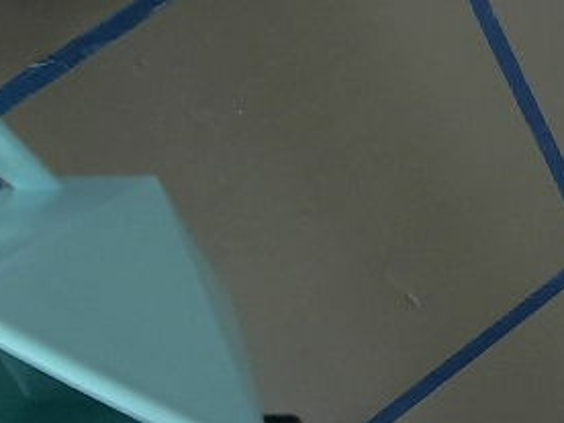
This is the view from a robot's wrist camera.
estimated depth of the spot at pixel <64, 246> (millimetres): 155
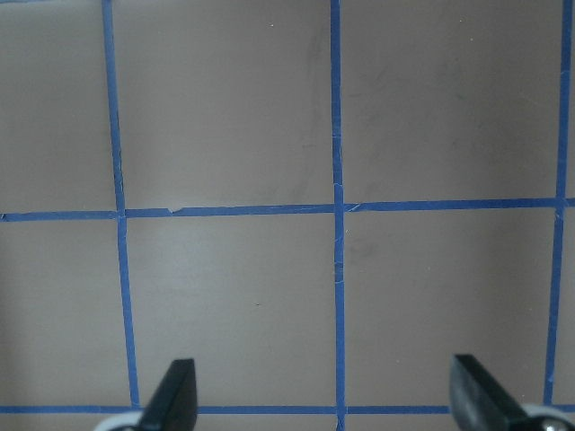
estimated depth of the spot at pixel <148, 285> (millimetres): 480
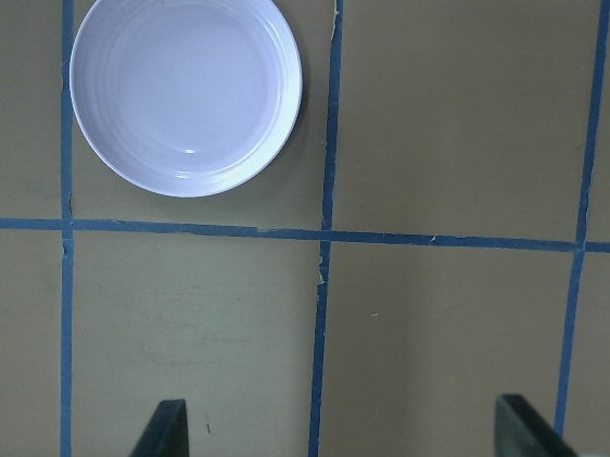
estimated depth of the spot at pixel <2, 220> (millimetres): 470
